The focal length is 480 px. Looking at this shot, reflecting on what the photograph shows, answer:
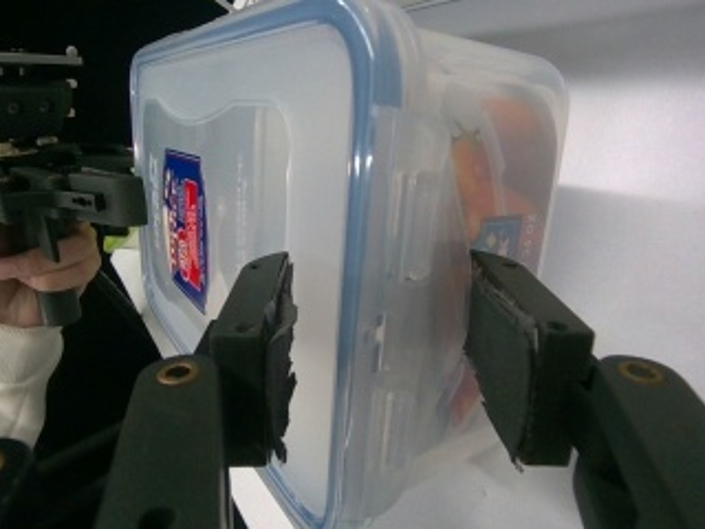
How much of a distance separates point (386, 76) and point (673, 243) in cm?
10.2

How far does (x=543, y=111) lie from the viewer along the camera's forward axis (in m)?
0.117

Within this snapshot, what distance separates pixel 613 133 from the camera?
0.508ft

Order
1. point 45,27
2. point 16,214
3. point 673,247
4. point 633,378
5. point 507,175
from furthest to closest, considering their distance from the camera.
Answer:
point 45,27 → point 16,214 → point 673,247 → point 507,175 → point 633,378

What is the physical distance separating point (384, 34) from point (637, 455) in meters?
0.067

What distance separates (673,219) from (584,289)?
0.030 meters

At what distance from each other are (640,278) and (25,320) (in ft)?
1.119

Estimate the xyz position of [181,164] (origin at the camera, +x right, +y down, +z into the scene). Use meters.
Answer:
(-0.071, -0.042, 0.198)

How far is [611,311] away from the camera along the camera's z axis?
13.7 centimetres

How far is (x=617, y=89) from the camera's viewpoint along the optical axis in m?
0.159

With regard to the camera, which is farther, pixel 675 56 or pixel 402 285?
pixel 675 56

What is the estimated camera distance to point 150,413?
0.186ft

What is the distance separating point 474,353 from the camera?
3.88 inches

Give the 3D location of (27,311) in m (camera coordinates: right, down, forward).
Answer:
(-0.209, 0.031, 0.301)

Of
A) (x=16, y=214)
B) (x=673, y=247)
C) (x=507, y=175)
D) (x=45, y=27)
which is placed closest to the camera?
(x=507, y=175)

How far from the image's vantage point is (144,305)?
43.2 centimetres

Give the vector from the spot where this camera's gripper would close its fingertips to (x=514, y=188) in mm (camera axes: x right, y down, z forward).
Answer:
(32, -24, 1)

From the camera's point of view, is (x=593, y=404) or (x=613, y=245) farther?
(x=613, y=245)

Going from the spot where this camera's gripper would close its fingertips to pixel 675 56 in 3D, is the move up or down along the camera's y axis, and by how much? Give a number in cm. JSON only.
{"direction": "up", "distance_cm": 7.0}

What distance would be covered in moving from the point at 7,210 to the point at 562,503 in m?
0.252

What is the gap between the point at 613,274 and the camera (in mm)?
140

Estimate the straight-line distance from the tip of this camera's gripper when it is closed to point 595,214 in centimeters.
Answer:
8.2

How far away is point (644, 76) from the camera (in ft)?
0.504

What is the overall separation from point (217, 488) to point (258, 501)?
7.65 inches

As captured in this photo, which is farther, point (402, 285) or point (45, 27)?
point (45, 27)

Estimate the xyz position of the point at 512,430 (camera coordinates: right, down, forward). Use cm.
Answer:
(2.7, 2.8, 8.1)

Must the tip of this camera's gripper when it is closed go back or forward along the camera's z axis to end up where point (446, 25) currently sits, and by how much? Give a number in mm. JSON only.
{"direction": "forward", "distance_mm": 125}
